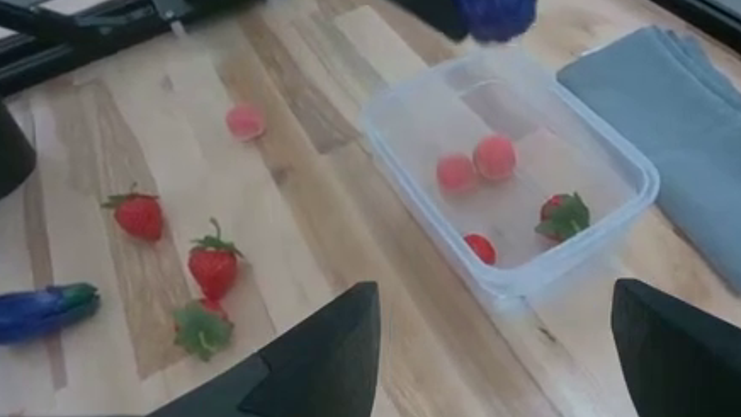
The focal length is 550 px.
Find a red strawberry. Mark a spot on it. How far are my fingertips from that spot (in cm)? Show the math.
Where the fingertips would meet: at (500, 300), depth ≈ 10.9 cm
Red strawberry: at (211, 261), depth ≈ 37.5 cm
Ahead = object depth - fingertip depth = 37.5 - 10.9 = 26.6 cm
Right of the fingertips ≈ -17.1 cm
Down from the fingertips ≈ 1.9 cm
Distance = √(ahead² + right² + down²) = √(26.6² + (-17.1)² + 1.9²) = 31.7 cm
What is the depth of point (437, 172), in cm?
42.0
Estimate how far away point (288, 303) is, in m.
0.379
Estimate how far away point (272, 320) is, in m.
0.372
